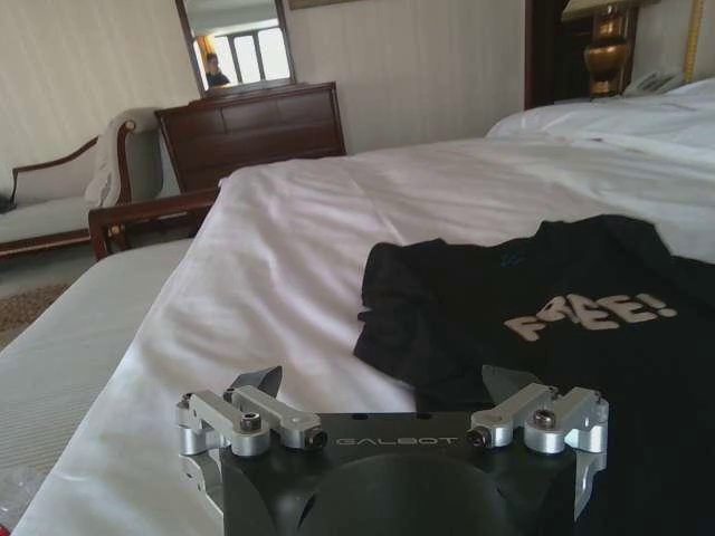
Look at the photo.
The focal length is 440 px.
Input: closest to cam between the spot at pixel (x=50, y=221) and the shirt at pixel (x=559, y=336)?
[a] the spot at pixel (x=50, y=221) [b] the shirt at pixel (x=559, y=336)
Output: b
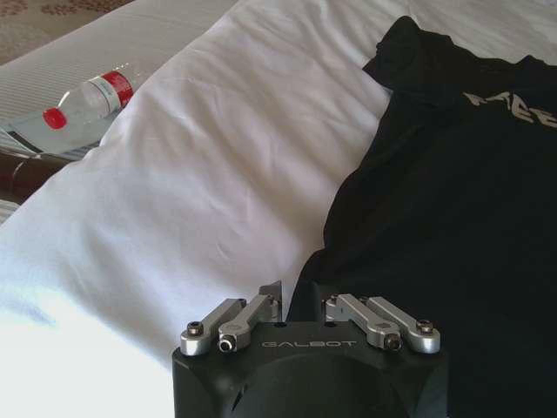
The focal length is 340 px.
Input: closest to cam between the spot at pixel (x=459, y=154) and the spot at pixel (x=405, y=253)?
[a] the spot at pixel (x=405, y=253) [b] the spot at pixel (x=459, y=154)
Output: a
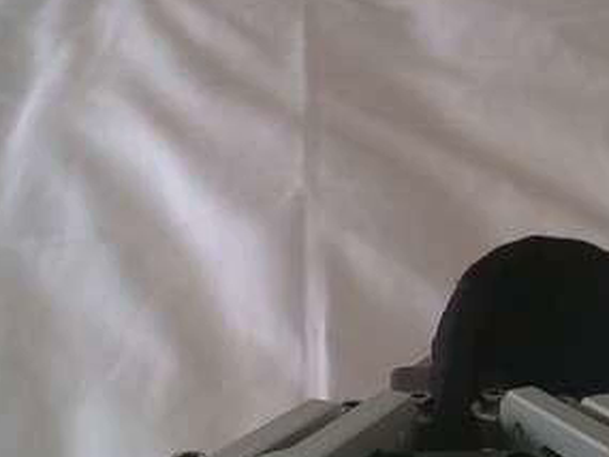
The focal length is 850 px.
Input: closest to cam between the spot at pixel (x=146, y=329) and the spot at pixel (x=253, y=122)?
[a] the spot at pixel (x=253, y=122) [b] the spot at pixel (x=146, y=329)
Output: b
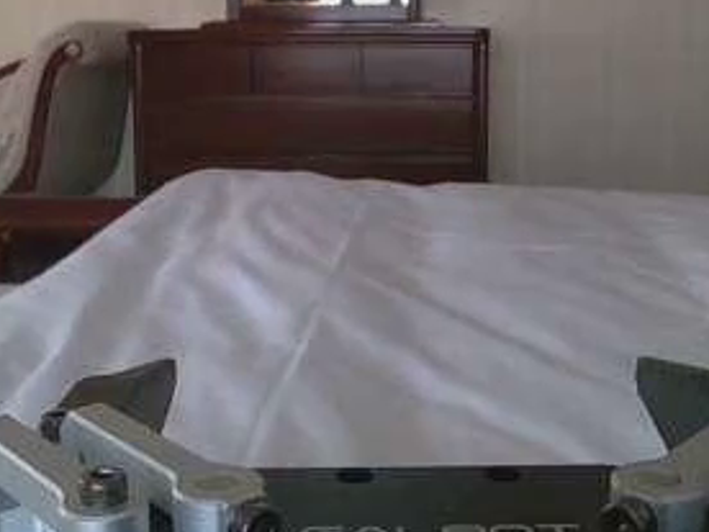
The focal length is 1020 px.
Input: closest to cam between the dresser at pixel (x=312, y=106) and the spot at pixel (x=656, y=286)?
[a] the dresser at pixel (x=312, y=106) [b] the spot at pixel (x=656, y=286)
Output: b
